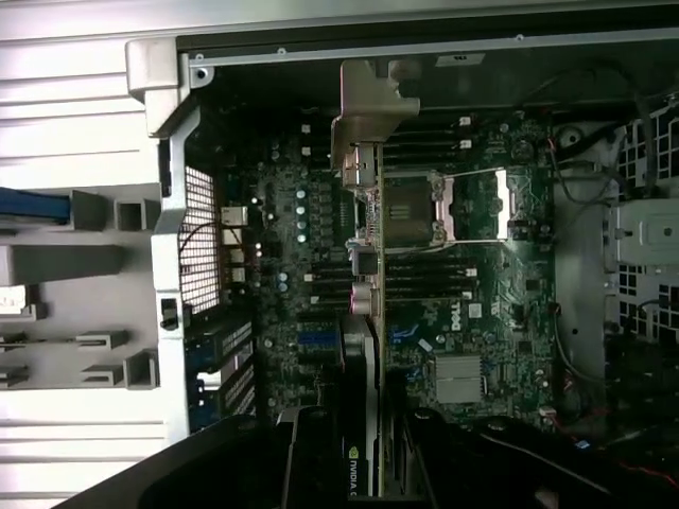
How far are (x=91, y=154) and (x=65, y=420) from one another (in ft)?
0.950

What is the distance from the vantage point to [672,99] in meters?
0.362

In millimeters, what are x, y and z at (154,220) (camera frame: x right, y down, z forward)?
(-178, -38, 401)

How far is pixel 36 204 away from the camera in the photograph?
1.153 ft

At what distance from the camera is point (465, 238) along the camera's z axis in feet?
1.289

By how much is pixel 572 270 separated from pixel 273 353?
0.301 m

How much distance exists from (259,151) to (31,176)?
254mm

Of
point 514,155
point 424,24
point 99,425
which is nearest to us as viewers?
point 424,24

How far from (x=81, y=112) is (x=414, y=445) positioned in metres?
0.482

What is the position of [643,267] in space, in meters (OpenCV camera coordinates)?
(0.264, 0.007, 0.357)

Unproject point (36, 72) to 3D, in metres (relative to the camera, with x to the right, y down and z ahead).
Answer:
(-0.316, -0.196, 0.432)

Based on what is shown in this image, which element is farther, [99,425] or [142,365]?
[99,425]

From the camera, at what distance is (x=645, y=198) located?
1.090 ft

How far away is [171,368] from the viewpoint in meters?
0.258

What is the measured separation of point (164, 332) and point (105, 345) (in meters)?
0.200

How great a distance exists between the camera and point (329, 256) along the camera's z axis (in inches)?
15.75

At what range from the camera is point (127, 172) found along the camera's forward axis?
0.430 m

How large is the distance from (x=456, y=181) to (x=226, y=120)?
211mm

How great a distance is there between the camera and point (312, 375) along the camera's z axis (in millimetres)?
406

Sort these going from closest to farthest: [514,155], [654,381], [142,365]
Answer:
1. [654,381]
2. [514,155]
3. [142,365]

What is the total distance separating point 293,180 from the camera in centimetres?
39.9

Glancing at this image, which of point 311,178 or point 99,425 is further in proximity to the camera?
point 99,425

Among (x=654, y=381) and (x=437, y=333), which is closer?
(x=654, y=381)
